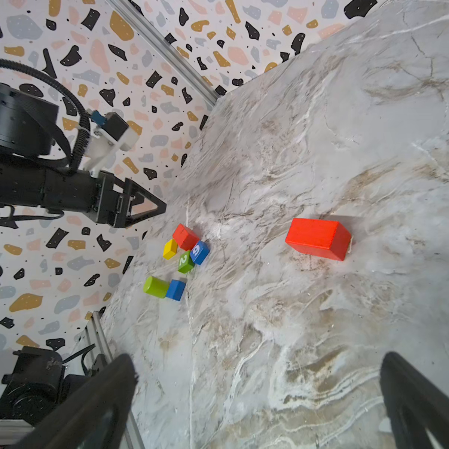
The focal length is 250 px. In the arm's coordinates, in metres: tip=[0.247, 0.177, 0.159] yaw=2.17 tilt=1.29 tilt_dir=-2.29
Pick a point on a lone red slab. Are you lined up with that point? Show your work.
Lone red slab: at (317, 238)
Spot straight below the gripper: (392, 409)
Gap right in the image ≈ -0.015 m
Gap up in the image ≈ 0.132 m
Image right, in the arm's axes = (cos(yaw), sin(yaw)) = (cos(2.17), sin(2.17)) = (-0.564, 0.826)
Image up, in the arm's axes = (-sin(yaw), cos(yaw)) = (-0.826, -0.564)
Move = gap right * image right + gap up * image up = -0.015 * (-0.564, 0.826) + 0.132 * (-0.826, -0.564) = (-0.101, -0.087) m
New position = tip + move = (0.247, 0.177) + (-0.101, -0.087) = (0.146, 0.090) m
Length of the move = sqrt((-0.101)^2 + (-0.087)^2) = 0.133 m
Lined up (within 0.02 m)? 0.133 >= 0.02, so no
